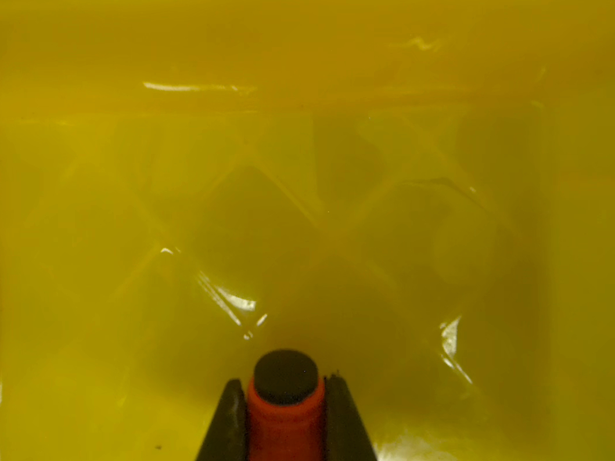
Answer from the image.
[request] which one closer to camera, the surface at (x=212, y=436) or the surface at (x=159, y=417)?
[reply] The surface at (x=212, y=436).
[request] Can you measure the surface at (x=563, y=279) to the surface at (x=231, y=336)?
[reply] 87 millimeters.
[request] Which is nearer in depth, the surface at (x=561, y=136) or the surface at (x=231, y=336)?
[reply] The surface at (x=561, y=136).
